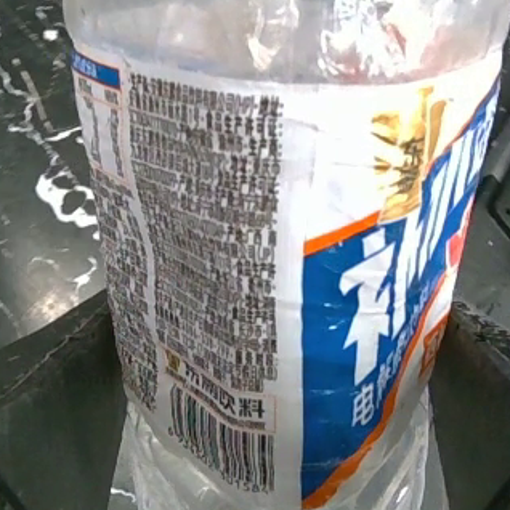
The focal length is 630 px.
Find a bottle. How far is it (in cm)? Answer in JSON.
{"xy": [289, 0], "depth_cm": 7.0}
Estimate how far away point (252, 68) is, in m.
0.07
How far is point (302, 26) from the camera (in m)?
0.07
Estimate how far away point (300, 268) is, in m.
0.08
